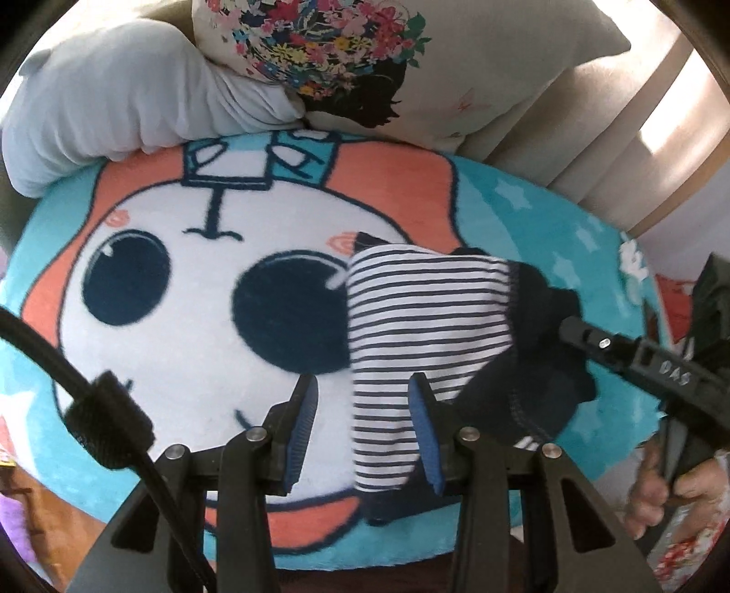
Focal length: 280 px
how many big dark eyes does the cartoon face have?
two
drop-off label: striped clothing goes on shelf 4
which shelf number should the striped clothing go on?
it should go on shelf 4.
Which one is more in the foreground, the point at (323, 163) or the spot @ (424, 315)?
The spot @ (424, 315)
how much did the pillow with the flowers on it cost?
can't tell from the photo
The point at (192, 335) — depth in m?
0.165 m
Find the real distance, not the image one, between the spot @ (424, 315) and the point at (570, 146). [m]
0.343 m
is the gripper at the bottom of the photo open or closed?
it's open, with its fingers apart.
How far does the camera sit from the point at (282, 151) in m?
0.239 m
